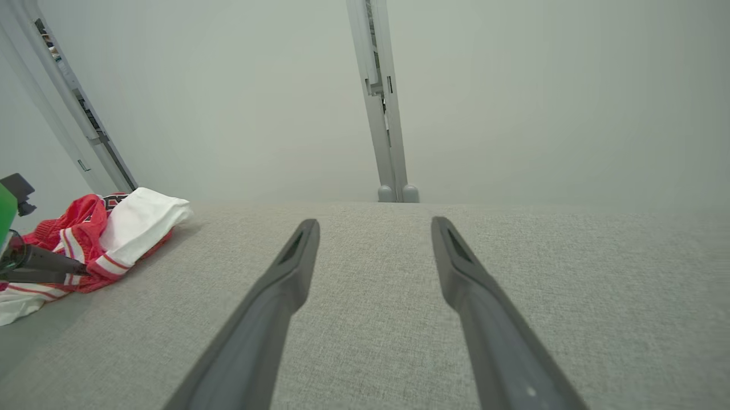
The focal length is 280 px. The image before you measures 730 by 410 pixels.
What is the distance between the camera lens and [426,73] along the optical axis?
1.887 feet

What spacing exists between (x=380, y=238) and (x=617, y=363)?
21.0cm

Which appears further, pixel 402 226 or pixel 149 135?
pixel 149 135

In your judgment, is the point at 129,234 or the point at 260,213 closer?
the point at 129,234

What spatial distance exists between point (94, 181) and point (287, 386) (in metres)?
0.98

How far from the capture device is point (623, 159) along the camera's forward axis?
0.54 meters

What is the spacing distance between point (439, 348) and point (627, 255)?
18.7 cm

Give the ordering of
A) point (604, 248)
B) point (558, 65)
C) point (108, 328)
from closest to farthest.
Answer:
point (604, 248) → point (108, 328) → point (558, 65)

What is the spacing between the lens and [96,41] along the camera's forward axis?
31.24 inches

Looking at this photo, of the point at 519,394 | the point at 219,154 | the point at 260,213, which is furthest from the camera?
the point at 219,154

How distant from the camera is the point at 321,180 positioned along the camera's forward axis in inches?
31.51

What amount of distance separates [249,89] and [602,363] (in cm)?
81.6

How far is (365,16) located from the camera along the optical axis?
562mm

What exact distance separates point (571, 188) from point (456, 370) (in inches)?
23.28

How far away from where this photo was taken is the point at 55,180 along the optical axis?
2.305 ft

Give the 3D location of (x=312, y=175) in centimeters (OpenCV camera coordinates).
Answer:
(-14.7, -8.1, 80.1)

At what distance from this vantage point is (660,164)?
1.699 feet

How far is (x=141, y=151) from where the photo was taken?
3.212ft

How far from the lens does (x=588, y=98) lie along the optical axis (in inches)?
19.95

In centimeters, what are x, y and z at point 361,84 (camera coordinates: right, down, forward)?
(-0.7, -27.0, 63.1)

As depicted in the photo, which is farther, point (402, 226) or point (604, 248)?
point (402, 226)

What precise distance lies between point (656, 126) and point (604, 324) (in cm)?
53.9

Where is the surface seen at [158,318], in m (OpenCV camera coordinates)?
(-0.199, 0.111, 0.263)
